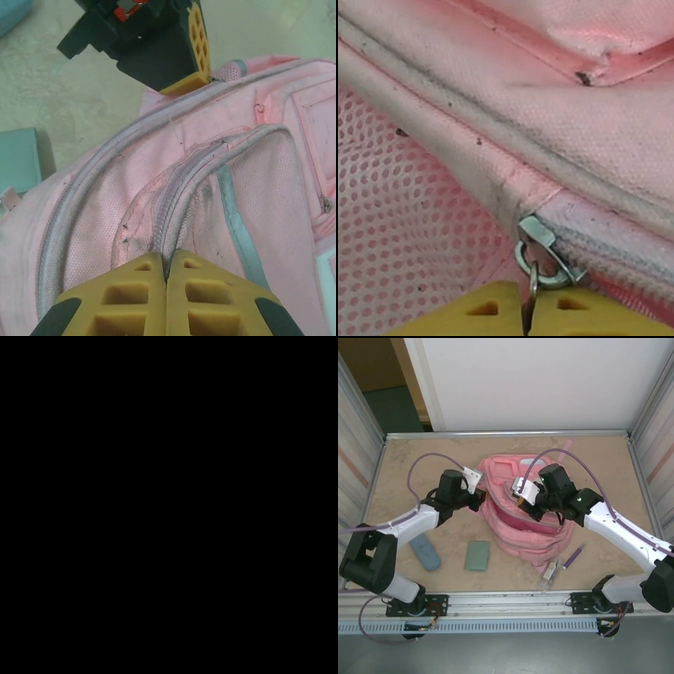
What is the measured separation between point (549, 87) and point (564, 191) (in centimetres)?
2.1

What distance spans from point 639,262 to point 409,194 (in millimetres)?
60

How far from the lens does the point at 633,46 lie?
0.098m

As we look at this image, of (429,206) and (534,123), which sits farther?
(429,206)

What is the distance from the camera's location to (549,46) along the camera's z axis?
9.7cm

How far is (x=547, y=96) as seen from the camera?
91mm

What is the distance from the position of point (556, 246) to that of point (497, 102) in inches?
1.06

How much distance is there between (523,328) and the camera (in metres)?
0.076

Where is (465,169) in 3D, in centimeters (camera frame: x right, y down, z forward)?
(-0.7, 0.0, 9.1)

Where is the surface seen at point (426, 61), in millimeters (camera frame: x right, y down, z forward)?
(-15, -20, 97)

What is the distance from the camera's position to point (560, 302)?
0.277 ft

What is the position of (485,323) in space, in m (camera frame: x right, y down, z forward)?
(-0.003, 0.023, 0.077)

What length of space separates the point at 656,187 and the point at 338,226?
7.7 centimetres

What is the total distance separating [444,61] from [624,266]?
0.161 feet

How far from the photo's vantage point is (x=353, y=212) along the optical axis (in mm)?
123

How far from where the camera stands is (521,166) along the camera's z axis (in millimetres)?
88

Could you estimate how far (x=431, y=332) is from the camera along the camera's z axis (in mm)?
76

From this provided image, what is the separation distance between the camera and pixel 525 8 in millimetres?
95

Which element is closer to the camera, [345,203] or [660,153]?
[660,153]
